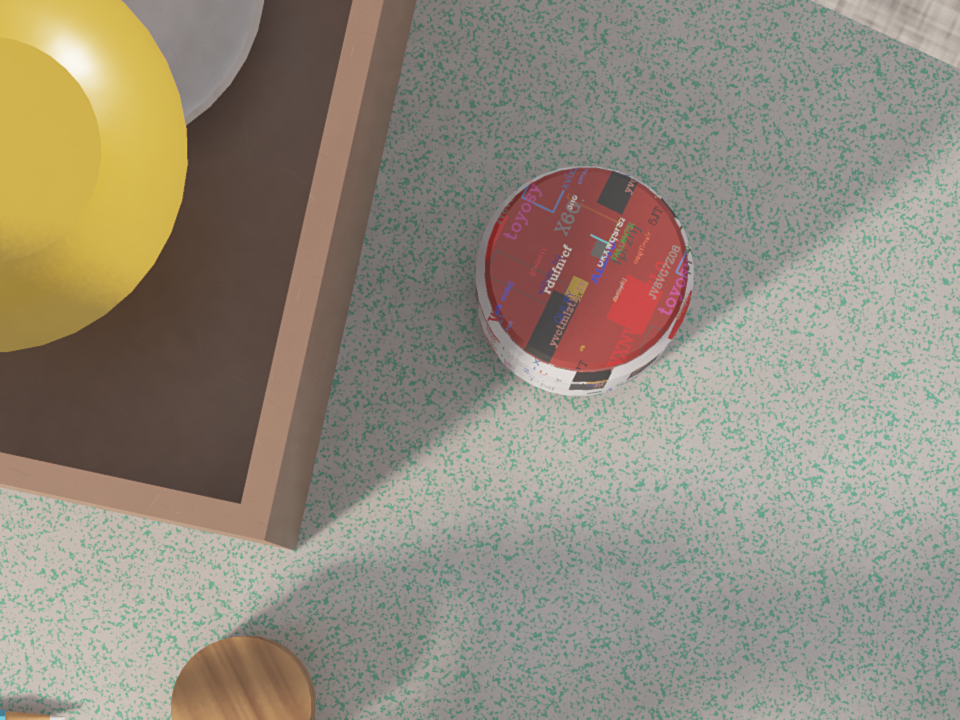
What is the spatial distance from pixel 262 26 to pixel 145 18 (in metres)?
0.05

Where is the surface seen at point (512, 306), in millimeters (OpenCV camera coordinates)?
(12, -20, 1069)

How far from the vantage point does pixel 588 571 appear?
3.787ft

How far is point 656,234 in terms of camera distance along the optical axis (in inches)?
42.17

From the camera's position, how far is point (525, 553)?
3.789 ft

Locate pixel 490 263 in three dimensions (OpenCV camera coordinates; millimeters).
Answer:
(4, -36, 1070)

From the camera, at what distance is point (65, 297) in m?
1.04

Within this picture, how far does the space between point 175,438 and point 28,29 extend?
0.646 feet

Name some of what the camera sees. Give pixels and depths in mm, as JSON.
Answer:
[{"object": "jar", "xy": [582, 280], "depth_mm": 1070}]

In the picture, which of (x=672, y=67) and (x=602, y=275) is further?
(x=672, y=67)

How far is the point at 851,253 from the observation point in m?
1.17

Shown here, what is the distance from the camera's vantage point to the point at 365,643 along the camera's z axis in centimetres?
115.2

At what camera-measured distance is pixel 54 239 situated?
104.7 centimetres

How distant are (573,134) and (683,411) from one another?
122mm

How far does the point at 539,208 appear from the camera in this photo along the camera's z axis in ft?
3.52

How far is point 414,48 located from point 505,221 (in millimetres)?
132

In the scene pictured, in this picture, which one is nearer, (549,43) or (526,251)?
(526,251)
